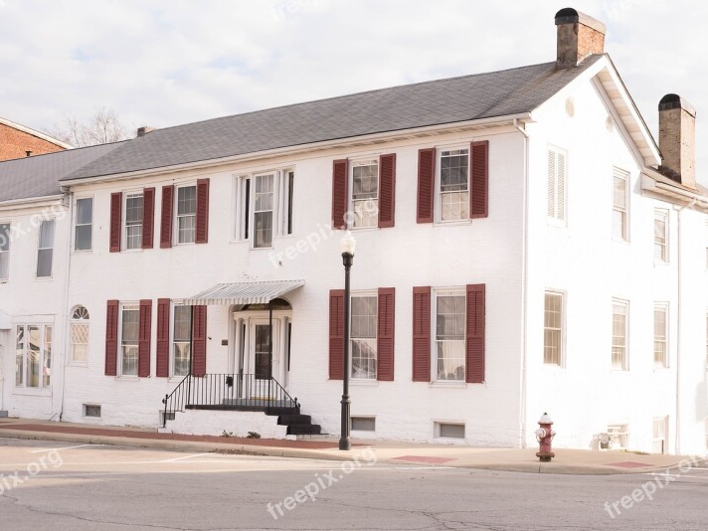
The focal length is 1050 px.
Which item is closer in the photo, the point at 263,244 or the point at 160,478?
the point at 160,478

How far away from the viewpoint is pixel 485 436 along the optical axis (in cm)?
2078

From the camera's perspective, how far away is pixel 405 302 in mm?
22132

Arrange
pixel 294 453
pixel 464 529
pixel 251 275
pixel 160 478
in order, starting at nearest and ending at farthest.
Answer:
pixel 464 529 → pixel 160 478 → pixel 294 453 → pixel 251 275

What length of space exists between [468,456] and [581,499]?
598cm

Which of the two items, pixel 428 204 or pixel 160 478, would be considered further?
pixel 428 204

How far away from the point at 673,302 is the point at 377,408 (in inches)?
360

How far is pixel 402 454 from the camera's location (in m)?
18.9

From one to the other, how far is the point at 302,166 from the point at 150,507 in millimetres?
13566

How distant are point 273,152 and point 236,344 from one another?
15.3 feet

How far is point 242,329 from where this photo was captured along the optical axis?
82.3 feet

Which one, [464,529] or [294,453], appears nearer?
[464,529]

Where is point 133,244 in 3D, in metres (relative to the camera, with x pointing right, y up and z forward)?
(-5.79, 0.56, 27.55)

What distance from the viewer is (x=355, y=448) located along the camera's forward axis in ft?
64.7

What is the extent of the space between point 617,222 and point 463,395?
20.4ft

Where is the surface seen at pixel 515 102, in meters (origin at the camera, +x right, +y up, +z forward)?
(3.29, 3.31, 21.35)

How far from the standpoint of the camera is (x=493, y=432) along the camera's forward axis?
2067 centimetres

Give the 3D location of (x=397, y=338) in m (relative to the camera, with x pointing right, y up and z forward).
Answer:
(0.92, -1.55, 22.19)

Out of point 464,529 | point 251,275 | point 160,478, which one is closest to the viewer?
point 464,529

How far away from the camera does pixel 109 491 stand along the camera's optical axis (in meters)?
13.1

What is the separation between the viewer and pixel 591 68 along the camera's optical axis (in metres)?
22.7

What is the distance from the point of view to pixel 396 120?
75.3 feet

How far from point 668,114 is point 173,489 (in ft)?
65.9
